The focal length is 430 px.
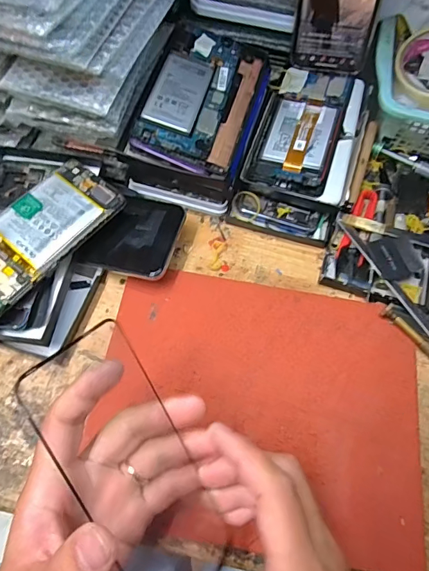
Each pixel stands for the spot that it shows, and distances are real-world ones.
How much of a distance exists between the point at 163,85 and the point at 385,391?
12.73 inches

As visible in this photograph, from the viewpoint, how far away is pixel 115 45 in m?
0.33

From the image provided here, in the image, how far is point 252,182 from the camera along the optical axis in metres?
0.41

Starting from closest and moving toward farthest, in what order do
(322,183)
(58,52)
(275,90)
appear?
1. (58,52)
2. (322,183)
3. (275,90)

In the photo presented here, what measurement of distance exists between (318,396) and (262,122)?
0.27 m

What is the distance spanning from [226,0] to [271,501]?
438 mm

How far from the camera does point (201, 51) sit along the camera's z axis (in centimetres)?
40.6

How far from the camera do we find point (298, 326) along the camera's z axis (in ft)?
1.20

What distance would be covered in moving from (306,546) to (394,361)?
0.665 feet

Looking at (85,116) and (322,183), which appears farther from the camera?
(322,183)

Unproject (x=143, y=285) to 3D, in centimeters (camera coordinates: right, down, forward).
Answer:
(-6.2, 0.0, 37.5)

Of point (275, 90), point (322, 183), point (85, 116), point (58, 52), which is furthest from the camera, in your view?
point (275, 90)

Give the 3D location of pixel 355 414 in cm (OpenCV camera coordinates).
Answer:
(11.1, 10.2, 33.7)

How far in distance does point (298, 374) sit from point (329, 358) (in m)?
0.03

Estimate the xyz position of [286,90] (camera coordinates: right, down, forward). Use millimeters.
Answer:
(73, -200, 440)

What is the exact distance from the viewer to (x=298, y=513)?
0.20m

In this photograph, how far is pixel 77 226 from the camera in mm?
348

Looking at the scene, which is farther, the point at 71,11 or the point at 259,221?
the point at 259,221

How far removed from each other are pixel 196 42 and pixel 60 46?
16.1cm

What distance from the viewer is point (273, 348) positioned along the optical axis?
0.36 meters

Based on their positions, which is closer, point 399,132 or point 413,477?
point 413,477

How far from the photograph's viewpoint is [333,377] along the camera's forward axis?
34.9 centimetres

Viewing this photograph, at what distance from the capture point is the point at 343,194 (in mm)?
394
